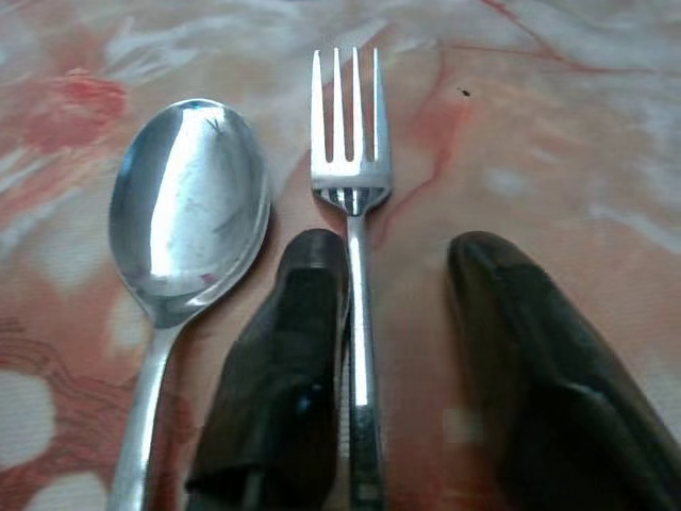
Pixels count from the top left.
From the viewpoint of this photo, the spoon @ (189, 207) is 0.108 m away.
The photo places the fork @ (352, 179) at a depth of 0.121 m.
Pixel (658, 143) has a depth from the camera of 0.134 m.
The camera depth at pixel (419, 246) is 0.112 m.
